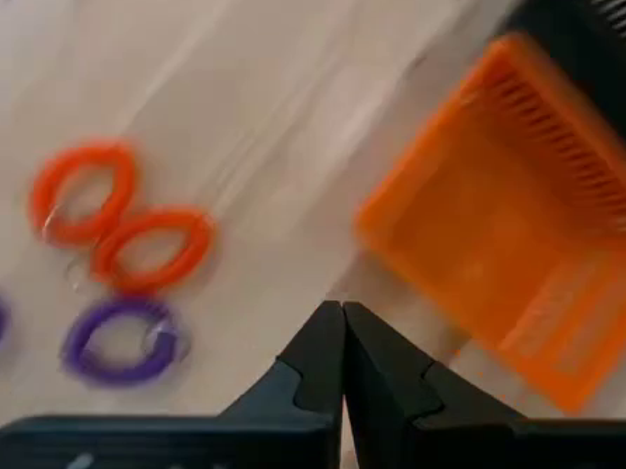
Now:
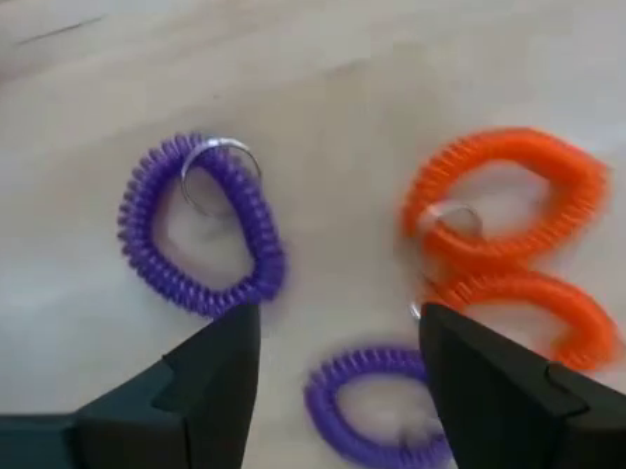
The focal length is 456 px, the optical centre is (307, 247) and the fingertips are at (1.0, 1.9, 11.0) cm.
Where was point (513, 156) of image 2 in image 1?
[92, 161]
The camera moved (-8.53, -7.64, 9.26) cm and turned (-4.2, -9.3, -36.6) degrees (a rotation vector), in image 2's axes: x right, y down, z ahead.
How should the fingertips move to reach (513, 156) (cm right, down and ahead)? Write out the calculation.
Same point in image 1: (92, 161)
Lens distortion: small
Corrected for the turn = (92, 161) rotated by (4.2, 9.3, 36.6) degrees = (267, 46)
Shift in x = 267 - 513 = -246 px
Pixels from centre = 267 - 307 = -40 px
Depth = (focal length * move right - pixels from centre * move ahead) / shift = (456 * (-8.53) - (-40) * 9.26) / (-246) = (-3889.68 - (-370.4)) / (-246) = -3519.28 / (-246) = 14.3 cm
Right of the camera = (x - centre x) * depth / focal length = (513 - 307) * 14.3 / 456 = 6.5 cm
Down from the camera = (y - centre y) * depth / focal length = (156 - 247) * 14.3 / 456 = -2.9 cm
From the fingertips = (right, down, depth) - fingertips = (6.5, -2.9, 14.3) - (1.0, 1.9, 11.0) = (5.5, -4.8, 3.3) cm
If I closed now, would that point be between the fingertips? no
